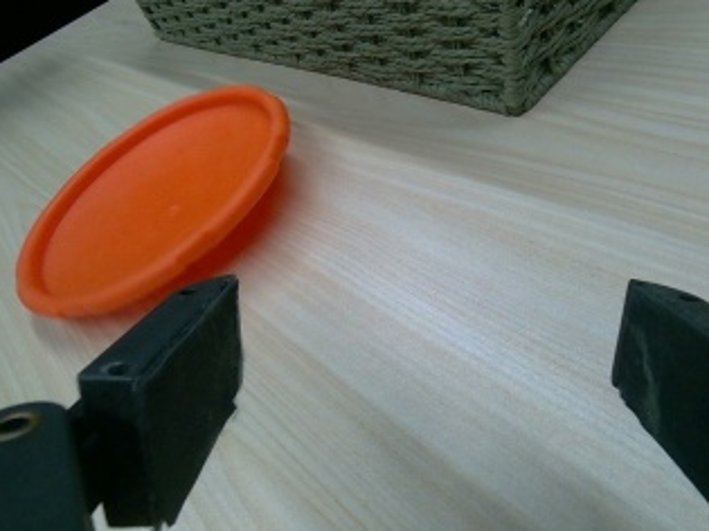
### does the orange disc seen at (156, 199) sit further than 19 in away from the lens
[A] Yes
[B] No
[B] No

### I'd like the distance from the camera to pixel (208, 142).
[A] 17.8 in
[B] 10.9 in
[B] 10.9 in

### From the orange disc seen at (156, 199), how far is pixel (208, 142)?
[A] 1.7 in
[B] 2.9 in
[A] 1.7 in

